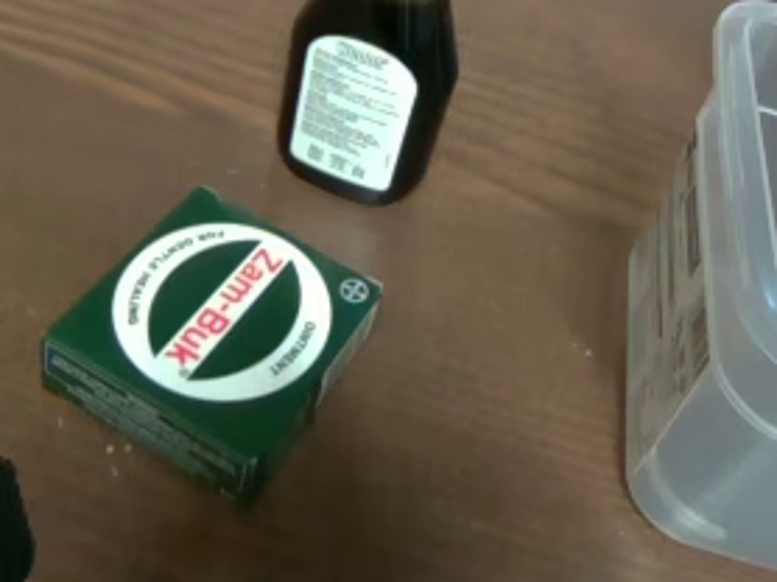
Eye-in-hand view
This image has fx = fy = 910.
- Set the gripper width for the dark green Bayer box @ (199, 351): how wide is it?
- 6.3cm
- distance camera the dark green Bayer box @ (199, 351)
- 22.9cm
